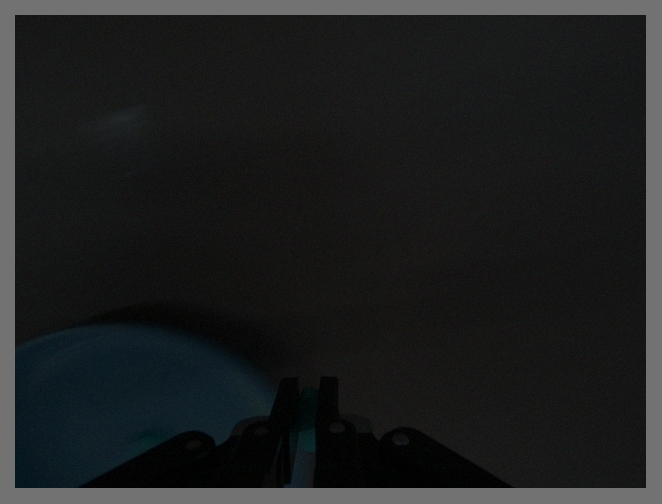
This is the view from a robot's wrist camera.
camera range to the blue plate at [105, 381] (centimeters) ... 23.2
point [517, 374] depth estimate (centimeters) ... 23.9
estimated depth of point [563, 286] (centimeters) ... 21.9
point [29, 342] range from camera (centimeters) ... 20.9
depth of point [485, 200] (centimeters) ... 20.1
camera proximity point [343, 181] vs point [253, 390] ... point [343, 181]
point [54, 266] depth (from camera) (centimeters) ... 21.0
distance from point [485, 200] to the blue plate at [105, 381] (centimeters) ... 24.6
